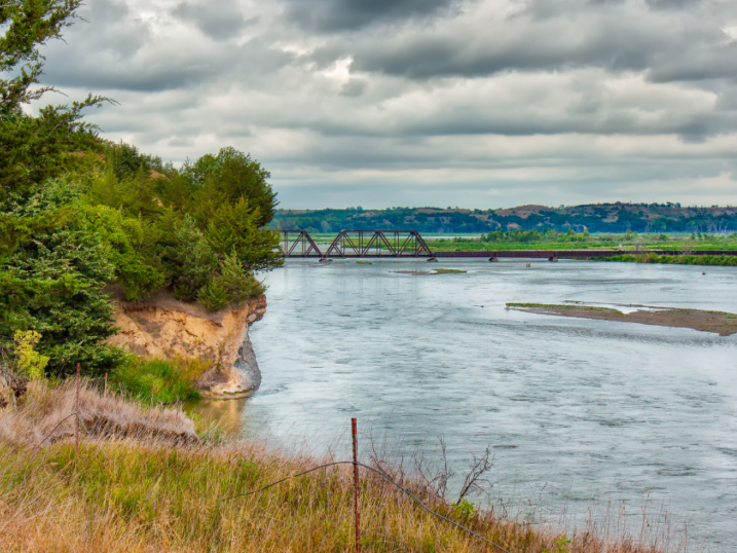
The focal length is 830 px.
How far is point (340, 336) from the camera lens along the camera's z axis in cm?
5542

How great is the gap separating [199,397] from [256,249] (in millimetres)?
19040

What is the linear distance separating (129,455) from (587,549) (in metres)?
7.80

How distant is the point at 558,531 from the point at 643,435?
14141mm

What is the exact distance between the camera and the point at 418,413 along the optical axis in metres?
30.9

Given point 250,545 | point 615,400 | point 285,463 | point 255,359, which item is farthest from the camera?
point 255,359

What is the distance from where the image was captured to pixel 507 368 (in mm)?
41168

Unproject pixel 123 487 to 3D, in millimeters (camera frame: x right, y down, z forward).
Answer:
(-3658, 3169, 12652)

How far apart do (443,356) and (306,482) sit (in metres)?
31.8

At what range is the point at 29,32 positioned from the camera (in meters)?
10.4

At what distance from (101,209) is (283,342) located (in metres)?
19.9

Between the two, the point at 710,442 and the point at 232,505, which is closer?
the point at 232,505

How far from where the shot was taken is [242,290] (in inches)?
1595

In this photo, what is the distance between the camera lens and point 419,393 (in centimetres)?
3512

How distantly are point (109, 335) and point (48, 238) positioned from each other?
3760mm

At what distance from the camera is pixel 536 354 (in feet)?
150

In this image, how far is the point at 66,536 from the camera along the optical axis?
9.37 metres

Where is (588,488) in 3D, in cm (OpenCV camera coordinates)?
(585, 565, 2165)

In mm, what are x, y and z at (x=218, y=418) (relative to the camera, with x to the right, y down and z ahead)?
(-5492, 5230, 30761)

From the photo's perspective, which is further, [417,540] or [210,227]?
[210,227]

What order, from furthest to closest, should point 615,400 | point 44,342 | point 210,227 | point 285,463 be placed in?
point 210,227
point 615,400
point 44,342
point 285,463

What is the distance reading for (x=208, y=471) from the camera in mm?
13379
